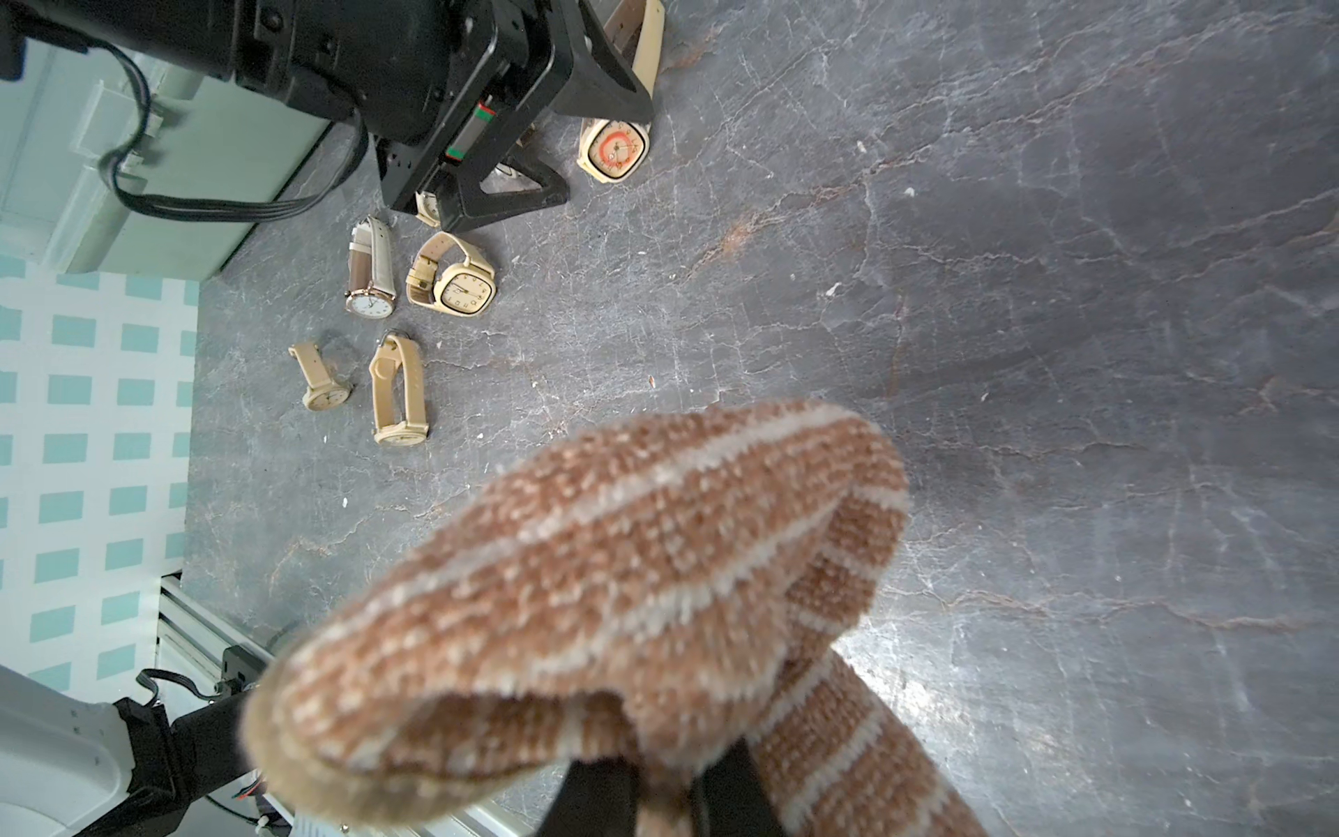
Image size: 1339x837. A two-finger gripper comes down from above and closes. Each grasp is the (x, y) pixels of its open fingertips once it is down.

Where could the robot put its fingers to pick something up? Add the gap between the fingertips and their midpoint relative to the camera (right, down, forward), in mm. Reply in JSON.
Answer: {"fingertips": [[395, 330], [416, 450]], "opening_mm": 89, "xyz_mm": [-190, -13, 353]}

